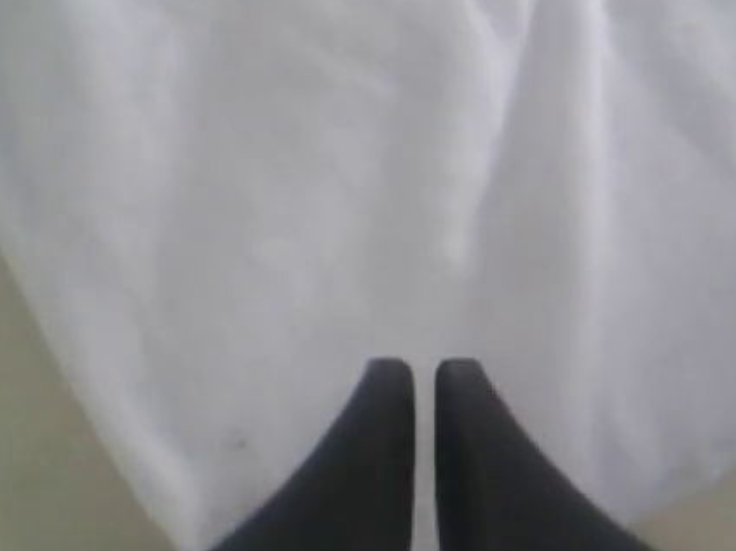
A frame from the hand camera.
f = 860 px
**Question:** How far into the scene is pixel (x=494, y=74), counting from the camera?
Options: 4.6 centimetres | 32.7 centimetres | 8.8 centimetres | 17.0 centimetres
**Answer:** 17.0 centimetres

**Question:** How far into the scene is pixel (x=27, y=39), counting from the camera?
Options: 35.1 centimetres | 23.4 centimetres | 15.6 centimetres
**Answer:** 15.6 centimetres

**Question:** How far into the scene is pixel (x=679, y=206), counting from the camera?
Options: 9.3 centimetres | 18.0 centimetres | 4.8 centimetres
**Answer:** 18.0 centimetres

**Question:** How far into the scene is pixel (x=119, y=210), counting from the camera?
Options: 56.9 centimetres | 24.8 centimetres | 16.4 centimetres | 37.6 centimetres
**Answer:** 16.4 centimetres

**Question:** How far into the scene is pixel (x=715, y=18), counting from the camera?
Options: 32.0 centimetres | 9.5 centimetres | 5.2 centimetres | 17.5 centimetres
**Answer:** 17.5 centimetres

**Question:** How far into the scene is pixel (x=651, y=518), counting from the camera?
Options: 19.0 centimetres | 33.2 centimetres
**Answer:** 19.0 centimetres

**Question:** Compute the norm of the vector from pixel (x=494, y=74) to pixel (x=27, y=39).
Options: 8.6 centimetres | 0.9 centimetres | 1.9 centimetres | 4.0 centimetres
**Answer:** 8.6 centimetres

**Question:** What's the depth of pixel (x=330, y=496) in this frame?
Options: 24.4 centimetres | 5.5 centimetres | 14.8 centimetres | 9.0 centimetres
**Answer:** 9.0 centimetres

